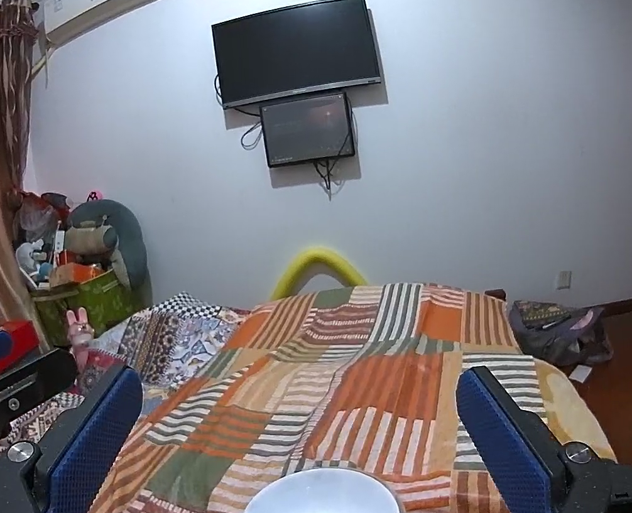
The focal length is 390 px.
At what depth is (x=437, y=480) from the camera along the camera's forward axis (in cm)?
37.6

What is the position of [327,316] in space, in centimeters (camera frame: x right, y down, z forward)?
(3.0, 15.5, 99.8)

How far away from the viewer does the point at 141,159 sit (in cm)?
183.4

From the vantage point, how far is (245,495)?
418mm

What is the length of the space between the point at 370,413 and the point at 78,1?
2390 millimetres

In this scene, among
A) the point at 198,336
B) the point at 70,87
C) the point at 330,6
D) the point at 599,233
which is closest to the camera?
the point at 198,336

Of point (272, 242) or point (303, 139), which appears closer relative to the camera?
point (303, 139)

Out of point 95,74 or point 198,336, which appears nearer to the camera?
point 198,336

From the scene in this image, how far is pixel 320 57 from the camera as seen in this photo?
1553 mm

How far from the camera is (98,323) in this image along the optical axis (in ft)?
5.209

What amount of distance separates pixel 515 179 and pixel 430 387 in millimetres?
1421

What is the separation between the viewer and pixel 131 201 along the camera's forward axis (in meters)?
1.892

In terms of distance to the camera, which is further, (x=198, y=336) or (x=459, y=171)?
(x=459, y=171)

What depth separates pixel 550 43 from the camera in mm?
1433

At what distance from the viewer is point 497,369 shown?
0.562 meters

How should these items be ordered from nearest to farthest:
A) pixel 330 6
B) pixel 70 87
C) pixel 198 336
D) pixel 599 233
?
pixel 198 336
pixel 330 6
pixel 599 233
pixel 70 87

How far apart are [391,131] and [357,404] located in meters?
1.381

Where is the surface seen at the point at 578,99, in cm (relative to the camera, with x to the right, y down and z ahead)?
(130.2, -77.5, 147.9)

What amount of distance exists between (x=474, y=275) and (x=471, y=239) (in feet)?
0.589

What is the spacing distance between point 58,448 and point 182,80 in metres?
1.974

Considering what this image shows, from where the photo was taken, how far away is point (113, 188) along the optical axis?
6.195 ft

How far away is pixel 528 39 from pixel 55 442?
6.779 feet

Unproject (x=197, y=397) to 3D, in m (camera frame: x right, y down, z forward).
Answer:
(-0.221, 0.265, 0.675)
